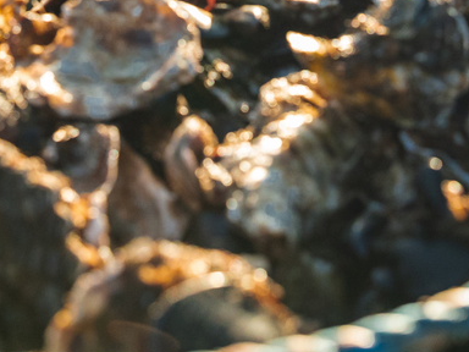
- proximity winner the barnacle-covered shell at (167, 304) vs the wet shell at (119, 50): the barnacle-covered shell
